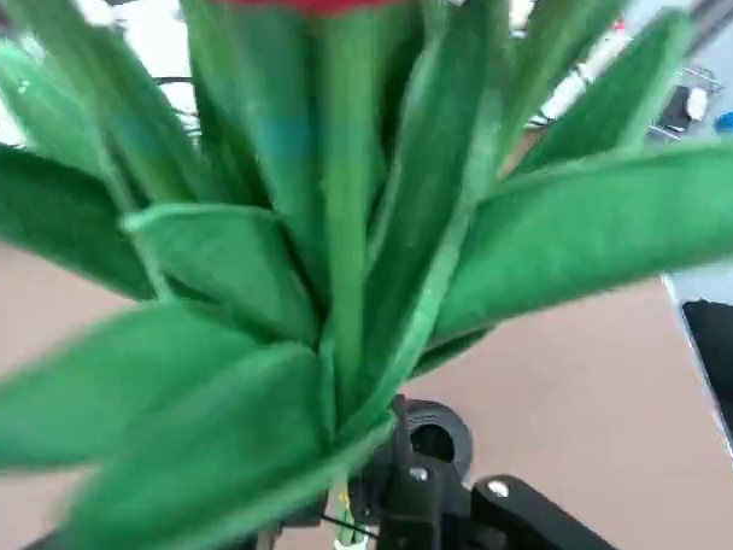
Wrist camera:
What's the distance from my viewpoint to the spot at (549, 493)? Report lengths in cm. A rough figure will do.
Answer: About 63 centimeters from the camera.
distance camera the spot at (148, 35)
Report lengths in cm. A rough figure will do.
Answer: Roughly 75 centimeters from the viewpoint.
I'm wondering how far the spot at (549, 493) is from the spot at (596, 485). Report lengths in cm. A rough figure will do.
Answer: 7 centimeters
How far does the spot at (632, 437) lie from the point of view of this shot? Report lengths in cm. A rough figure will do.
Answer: Estimated at 66 centimeters.
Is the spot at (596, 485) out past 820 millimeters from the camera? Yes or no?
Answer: no
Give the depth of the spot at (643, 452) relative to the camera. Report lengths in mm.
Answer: Its depth is about 653 millimeters.
